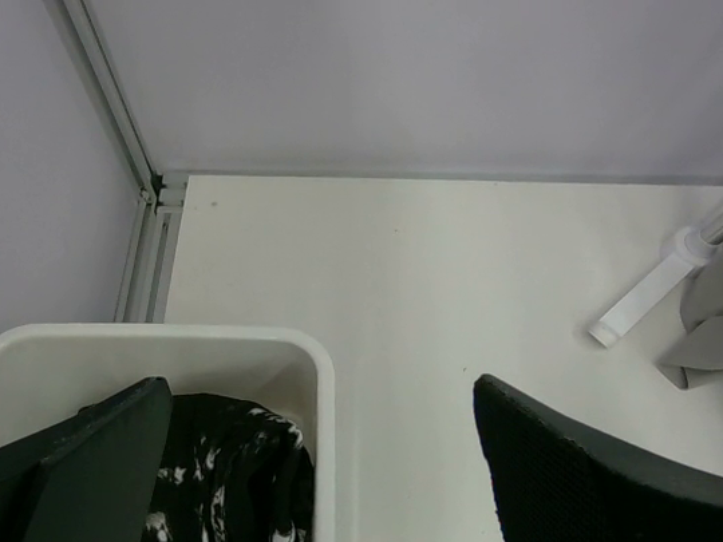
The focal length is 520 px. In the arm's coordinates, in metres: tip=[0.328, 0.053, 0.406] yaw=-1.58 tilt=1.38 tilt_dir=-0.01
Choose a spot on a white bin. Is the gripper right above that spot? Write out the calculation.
White bin: pixel (36, 374)
Spot straight below the gripper: (322, 515)
Gap right in the image ≈ -0.237 m
Gap up in the image ≈ 0.116 m
Image right, in the arm's axes = (cos(yaw), sin(yaw)) = (cos(-1.58), sin(-1.58)) = (-0.009, -1.000)
Image up, in the arm's axes = (-sin(yaw), cos(yaw)) = (1.000, -0.009)
Move = gap right * image right + gap up * image up = -0.237 * (-0.009, -1.000) + 0.116 * (1.000, -0.009) = (0.118, 0.236) m
Goal = tip + move = (0.328, 0.053) + (0.118, 0.236) = (0.446, 0.289) m
Length of the move = sqrt(0.118^2 + 0.236^2) = 0.264 m
Lined up (within 0.02 m)? 0.264 >= 0.02, so no
